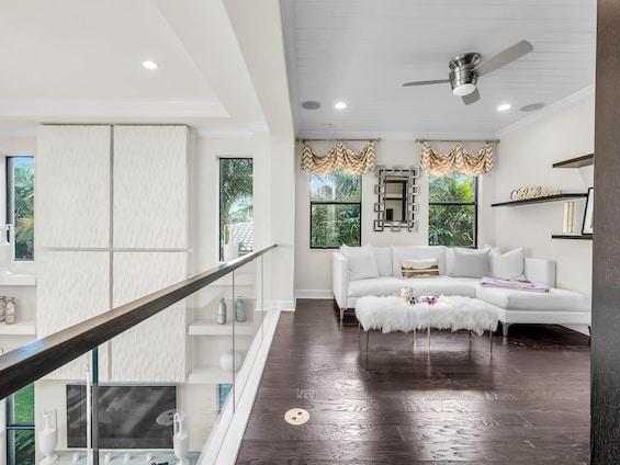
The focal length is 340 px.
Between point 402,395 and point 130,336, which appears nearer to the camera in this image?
point 130,336

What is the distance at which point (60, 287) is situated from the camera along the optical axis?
14.8 ft

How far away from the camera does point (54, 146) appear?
4.51 meters

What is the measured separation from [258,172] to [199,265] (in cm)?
161

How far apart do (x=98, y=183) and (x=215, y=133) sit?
1.70 meters

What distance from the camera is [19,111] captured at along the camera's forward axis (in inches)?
161

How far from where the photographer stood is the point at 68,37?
272cm

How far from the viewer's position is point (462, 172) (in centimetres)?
528

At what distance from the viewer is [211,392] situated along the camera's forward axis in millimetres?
1634

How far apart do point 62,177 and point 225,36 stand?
352cm

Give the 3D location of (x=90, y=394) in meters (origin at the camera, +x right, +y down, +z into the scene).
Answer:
(-0.48, 0.36, 0.75)

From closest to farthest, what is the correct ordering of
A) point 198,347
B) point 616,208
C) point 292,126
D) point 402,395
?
point 616,208
point 198,347
point 402,395
point 292,126

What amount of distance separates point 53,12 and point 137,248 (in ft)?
9.31

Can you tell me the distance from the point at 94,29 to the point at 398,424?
3475mm

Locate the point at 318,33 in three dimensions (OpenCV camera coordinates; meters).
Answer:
(0.07, -1.51, 2.60)

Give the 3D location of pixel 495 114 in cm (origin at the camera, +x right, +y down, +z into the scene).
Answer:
(239, -152, 443)

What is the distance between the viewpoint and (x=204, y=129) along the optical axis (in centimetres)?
487

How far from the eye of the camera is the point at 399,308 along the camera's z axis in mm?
2878

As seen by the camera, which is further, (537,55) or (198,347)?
(537,55)

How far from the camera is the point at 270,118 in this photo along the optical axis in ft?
12.8

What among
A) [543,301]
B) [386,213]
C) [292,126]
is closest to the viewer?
[543,301]

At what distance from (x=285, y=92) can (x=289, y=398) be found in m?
2.49

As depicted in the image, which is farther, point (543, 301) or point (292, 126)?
point (292, 126)
